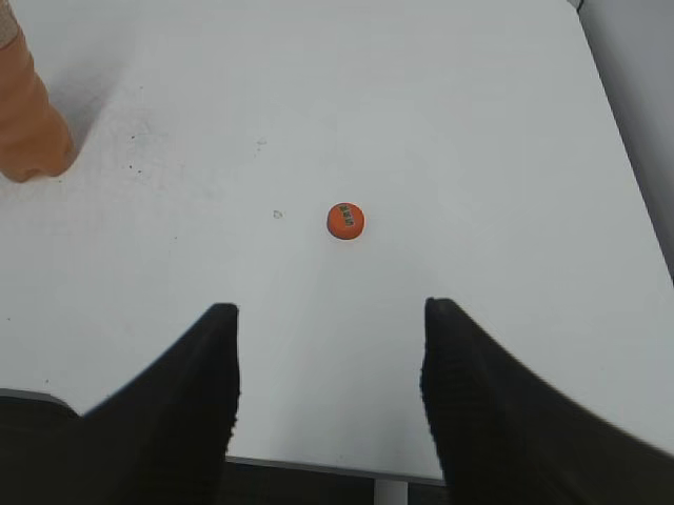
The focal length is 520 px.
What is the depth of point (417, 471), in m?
0.31
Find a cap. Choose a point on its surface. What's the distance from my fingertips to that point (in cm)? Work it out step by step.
Where the fingertips would meet: at (334, 341), depth ≈ 12.1 cm
Cap: at (347, 220), depth ≈ 40.1 cm
Ahead = object depth − fingertip depth = 40.1 − 12.1 = 28.0 cm
Right of the fingertips ≈ 0.7 cm
Down from the fingertips ≈ -3.6 cm
Straight-line distance = √(ahead² + right² + down²) = √(28.0² + 0.7² + (-3.6)²) = 28.2 cm
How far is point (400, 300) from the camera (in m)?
0.38
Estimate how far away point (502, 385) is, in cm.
8.3
